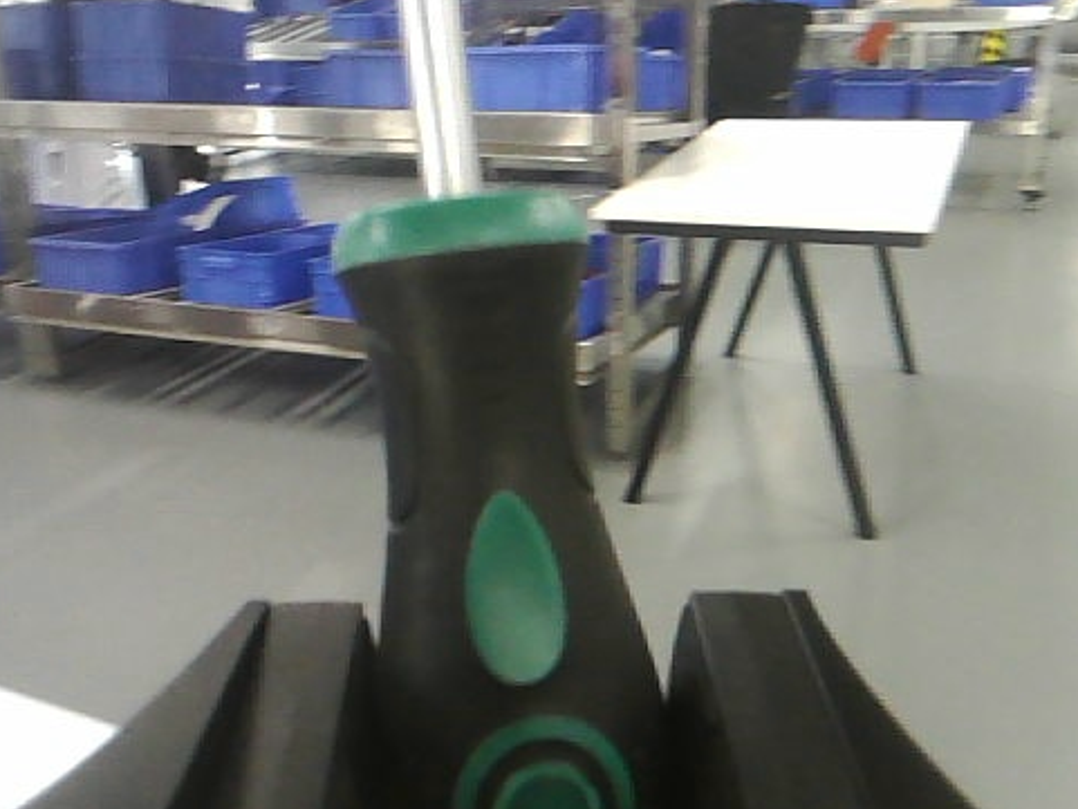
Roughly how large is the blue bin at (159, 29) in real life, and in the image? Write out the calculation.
Physical span ≈ 47.6 cm
Edges: (74, 27), (244, 32)
Span in pixels = √((244 - 74)² + (32 - 27)²) = 170 px
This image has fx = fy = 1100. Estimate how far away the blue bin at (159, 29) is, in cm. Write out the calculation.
Distance = focal length × physical span / span in pixels = 1100 × 47.6 / 170 = 308.0 cm
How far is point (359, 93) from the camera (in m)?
2.73
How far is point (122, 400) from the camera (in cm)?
321.8
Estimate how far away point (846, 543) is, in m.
2.29
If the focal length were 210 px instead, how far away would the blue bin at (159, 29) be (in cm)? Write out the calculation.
Distance = focal length × physical span / span in pixels = 210 × 47.6 / 170 = 58.8 cm
